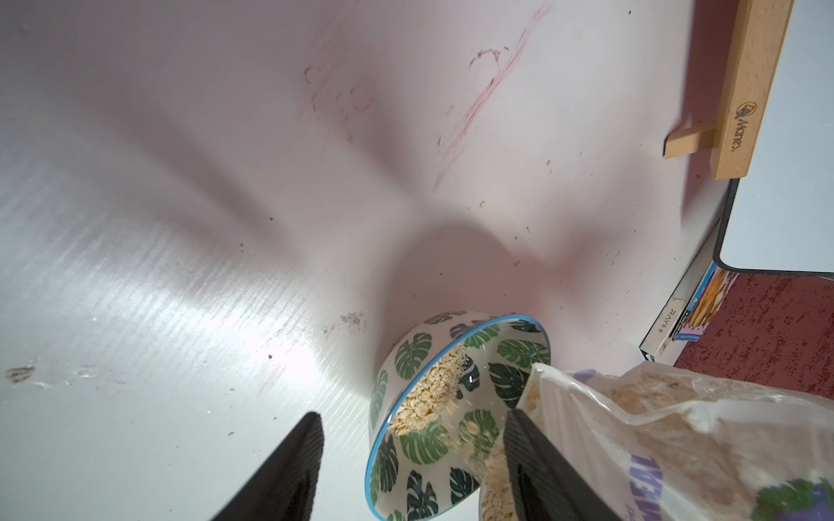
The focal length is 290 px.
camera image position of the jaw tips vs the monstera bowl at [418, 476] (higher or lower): Higher.
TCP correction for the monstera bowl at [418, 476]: Right by 0.3 cm / down by 9.9 cm.
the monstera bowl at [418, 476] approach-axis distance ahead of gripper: 3.8 cm.
